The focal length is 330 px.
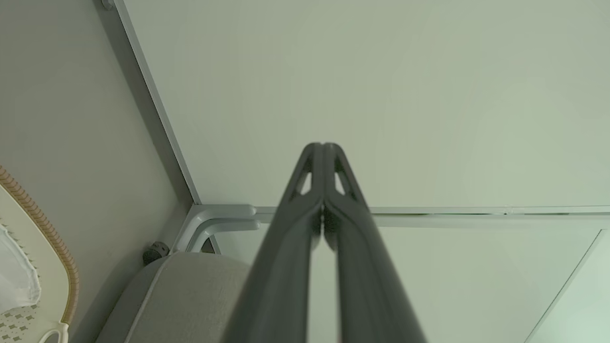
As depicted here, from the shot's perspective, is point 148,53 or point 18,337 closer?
point 18,337

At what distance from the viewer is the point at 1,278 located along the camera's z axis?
43.2cm

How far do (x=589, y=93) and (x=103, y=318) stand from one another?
114.5 cm

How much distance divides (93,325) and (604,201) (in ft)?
4.078

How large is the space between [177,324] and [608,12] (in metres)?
1.004

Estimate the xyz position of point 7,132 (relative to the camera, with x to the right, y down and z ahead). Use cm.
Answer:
(-48.5, -6.4, 51.5)

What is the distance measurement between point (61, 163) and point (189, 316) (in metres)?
0.391

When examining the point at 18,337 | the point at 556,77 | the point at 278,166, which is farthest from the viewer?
the point at 278,166

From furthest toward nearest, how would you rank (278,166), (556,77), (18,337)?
(278,166), (556,77), (18,337)

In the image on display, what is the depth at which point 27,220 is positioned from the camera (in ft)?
1.325

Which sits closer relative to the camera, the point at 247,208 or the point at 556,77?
the point at 556,77

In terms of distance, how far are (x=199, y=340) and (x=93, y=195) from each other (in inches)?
14.90

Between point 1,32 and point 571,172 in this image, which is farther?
point 571,172

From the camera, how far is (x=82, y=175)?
0.668m

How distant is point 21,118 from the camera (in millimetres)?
537

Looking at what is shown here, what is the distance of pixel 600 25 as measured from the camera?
53.9cm

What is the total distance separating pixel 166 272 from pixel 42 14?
57.9 cm

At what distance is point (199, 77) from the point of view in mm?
743

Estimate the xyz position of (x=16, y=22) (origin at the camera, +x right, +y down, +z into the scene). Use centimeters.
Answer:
(-49.0, -25.2, 52.3)

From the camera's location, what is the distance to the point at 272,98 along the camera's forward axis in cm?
75.2

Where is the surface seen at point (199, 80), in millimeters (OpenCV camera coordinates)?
(-243, -215, 749)

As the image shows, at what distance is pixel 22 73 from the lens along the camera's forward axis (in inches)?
21.19

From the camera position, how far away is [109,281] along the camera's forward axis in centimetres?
73.9
